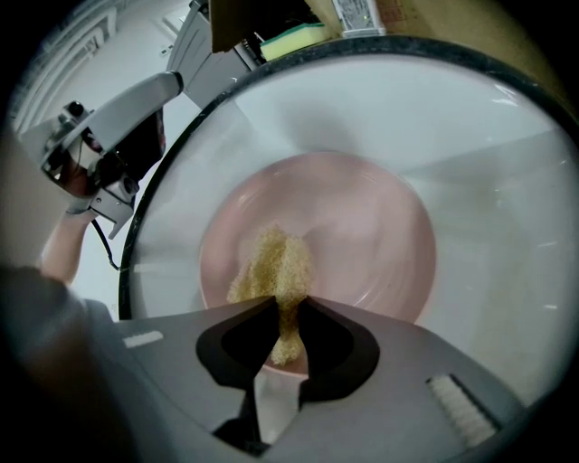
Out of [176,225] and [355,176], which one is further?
[176,225]

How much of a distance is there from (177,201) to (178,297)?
0.535 ft

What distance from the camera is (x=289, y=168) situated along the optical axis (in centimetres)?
19.5

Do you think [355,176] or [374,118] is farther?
[355,176]

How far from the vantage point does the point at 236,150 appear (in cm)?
21.5

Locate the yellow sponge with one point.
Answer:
(270, 267)

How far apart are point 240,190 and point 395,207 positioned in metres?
0.21

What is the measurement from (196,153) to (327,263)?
0.26 m

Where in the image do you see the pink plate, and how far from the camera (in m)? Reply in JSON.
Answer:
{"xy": [363, 235], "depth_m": 0.145}

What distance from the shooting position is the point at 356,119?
4.62 inches

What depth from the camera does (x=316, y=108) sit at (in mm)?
133

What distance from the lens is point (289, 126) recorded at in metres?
0.18

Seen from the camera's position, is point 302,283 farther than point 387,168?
No

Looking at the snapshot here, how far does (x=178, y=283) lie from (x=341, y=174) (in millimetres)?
307

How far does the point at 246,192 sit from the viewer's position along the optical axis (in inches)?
7.79

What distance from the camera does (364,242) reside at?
0.468 ft

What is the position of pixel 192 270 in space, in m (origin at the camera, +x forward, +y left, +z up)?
(0.193, 0.165, -0.070)

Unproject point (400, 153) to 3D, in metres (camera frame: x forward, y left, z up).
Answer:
(0.116, -0.121, 0.084)

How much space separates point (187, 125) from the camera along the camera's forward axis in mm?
152
